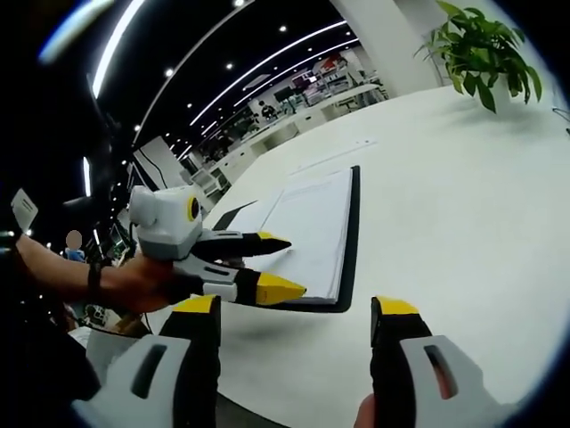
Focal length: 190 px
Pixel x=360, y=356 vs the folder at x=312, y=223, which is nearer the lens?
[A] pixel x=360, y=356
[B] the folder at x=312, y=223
A
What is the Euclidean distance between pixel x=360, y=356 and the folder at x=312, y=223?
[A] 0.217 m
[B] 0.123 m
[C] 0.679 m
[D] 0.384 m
A
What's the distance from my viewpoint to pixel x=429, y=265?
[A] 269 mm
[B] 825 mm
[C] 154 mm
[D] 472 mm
C
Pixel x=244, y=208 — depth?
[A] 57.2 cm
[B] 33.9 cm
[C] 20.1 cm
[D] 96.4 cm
A
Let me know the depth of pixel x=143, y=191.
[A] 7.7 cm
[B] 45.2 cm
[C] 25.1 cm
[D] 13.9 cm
D
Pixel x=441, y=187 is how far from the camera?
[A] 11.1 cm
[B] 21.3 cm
B
